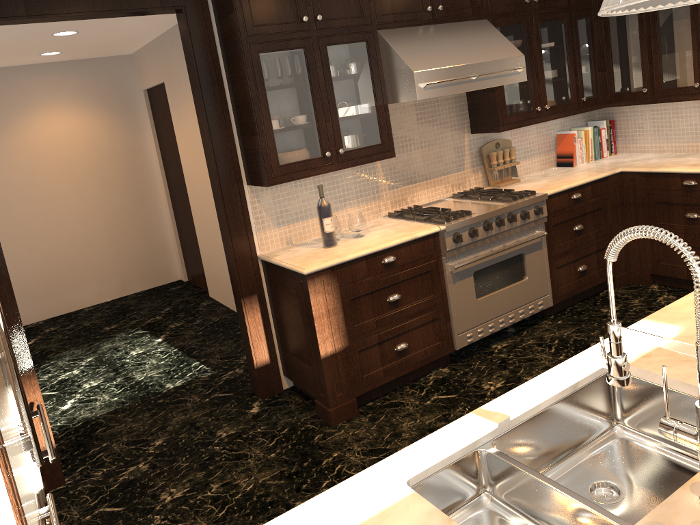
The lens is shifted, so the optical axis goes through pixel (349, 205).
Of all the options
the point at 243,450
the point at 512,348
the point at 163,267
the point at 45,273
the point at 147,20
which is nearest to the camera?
the point at 243,450

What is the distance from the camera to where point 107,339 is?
212 inches

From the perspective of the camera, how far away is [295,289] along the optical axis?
338 cm

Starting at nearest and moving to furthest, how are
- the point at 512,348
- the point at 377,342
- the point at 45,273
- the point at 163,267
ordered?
1. the point at 377,342
2. the point at 512,348
3. the point at 45,273
4. the point at 163,267

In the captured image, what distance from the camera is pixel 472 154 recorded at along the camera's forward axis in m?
4.58

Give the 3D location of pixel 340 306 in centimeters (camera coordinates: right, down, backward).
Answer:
(-5, 56, -333)

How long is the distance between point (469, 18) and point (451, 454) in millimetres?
3292

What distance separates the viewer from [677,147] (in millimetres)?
4785

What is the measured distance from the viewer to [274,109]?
3.38 m

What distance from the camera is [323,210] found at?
352 centimetres

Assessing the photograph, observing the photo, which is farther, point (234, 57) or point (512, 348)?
point (512, 348)

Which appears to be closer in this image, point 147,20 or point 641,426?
point 641,426

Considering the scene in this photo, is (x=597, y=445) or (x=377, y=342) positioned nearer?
(x=597, y=445)

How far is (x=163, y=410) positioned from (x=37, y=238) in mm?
3271

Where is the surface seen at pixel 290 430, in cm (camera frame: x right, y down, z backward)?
(-33, 126, -337)

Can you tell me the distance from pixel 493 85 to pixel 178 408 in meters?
2.87

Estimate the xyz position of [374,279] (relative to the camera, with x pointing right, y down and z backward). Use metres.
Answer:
(0.14, 0.42, -3.44)

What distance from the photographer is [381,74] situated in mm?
3740

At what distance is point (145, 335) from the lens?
533 centimetres

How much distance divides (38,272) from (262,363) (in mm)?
3672

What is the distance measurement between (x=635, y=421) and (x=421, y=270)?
1.96 metres

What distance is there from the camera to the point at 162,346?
499cm

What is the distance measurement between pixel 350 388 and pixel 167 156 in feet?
13.0
